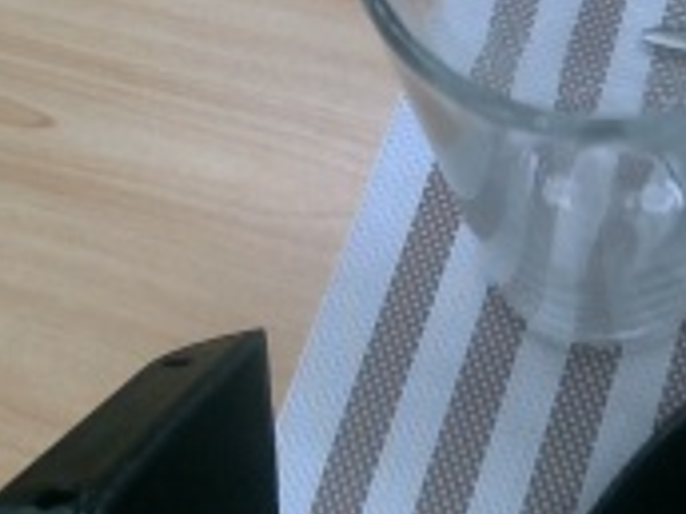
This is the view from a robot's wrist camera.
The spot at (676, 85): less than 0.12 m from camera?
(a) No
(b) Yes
a
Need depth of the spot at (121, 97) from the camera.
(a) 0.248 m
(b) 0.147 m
a
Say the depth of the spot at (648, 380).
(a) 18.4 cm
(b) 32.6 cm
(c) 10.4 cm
a
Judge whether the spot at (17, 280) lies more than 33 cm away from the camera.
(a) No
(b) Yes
a
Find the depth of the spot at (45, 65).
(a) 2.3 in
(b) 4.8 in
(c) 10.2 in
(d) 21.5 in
c
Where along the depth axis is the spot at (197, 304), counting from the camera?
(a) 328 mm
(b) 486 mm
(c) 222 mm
c
